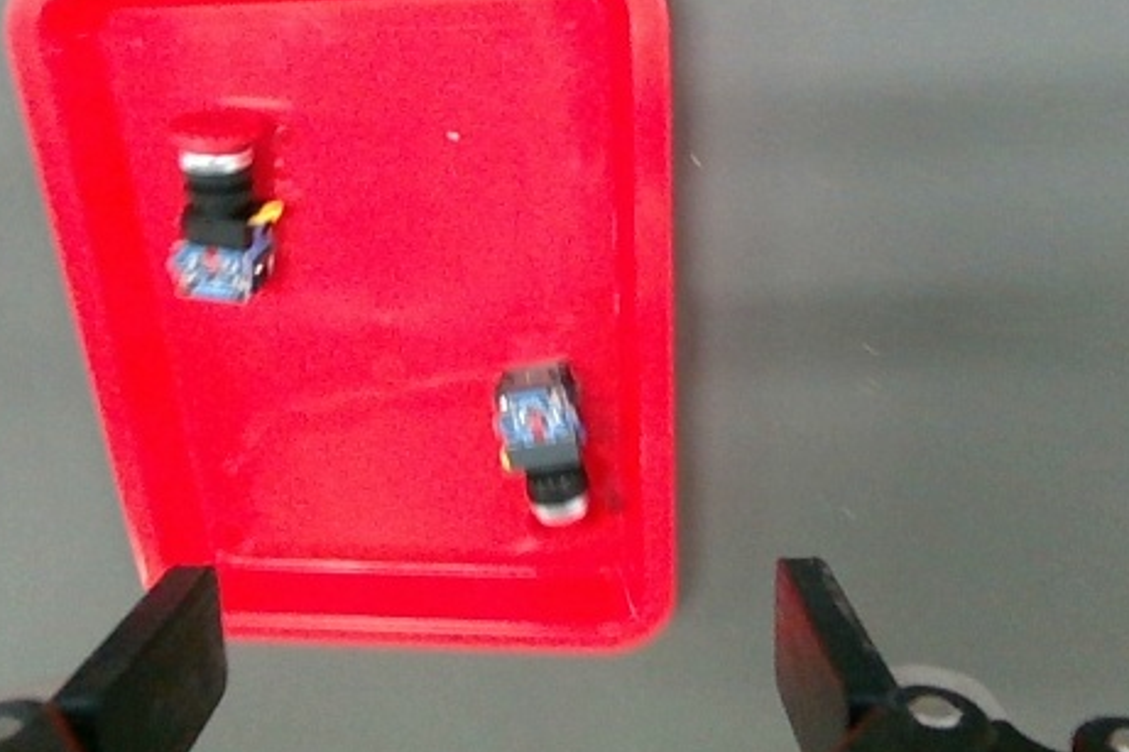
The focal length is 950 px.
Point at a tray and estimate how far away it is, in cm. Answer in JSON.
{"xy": [410, 157], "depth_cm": 40.6}
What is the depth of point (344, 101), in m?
0.400
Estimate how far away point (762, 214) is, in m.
0.400
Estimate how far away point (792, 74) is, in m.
0.378
